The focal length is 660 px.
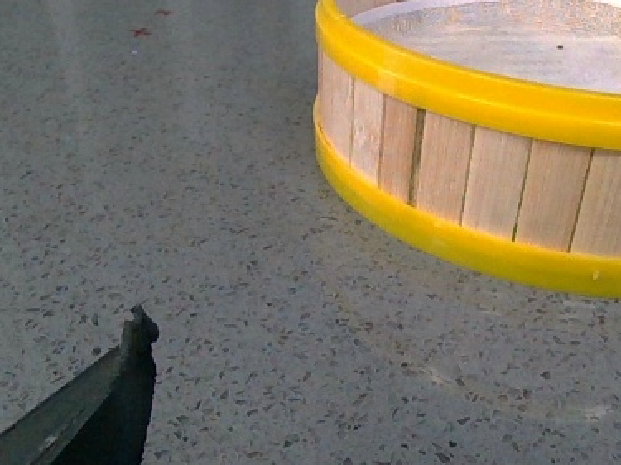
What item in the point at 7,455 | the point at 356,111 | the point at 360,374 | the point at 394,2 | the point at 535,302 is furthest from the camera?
the point at 394,2

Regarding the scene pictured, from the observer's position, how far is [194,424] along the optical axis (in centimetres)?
17.2

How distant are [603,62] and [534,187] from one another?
162 mm

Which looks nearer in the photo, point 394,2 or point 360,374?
point 360,374

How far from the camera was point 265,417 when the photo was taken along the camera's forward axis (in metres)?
0.173

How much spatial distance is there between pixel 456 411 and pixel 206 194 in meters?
0.137

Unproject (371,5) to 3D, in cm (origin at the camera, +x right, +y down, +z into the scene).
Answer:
(3.0, -11.1, 32.1)

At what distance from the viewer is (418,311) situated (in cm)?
20.8

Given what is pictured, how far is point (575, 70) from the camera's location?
30.8 cm

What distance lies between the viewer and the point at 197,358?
19.1cm

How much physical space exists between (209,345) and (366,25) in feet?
0.604

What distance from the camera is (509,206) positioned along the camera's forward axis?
203mm

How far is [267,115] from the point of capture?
0.329 metres

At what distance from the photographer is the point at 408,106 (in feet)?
0.685

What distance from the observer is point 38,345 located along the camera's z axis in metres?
0.196

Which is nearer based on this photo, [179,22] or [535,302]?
[535,302]

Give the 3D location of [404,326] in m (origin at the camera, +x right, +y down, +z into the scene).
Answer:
(0.029, 0.029, 0.202)

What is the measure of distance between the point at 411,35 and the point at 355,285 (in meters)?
0.172

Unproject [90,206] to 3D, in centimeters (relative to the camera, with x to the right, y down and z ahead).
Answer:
(-8.3, -1.0, 25.9)

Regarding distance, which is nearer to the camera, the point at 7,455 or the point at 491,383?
the point at 7,455

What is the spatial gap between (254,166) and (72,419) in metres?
0.212

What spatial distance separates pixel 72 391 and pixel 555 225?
0.517ft

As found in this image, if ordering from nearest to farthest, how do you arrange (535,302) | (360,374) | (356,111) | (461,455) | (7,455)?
(7,455) < (461,455) < (360,374) < (535,302) < (356,111)
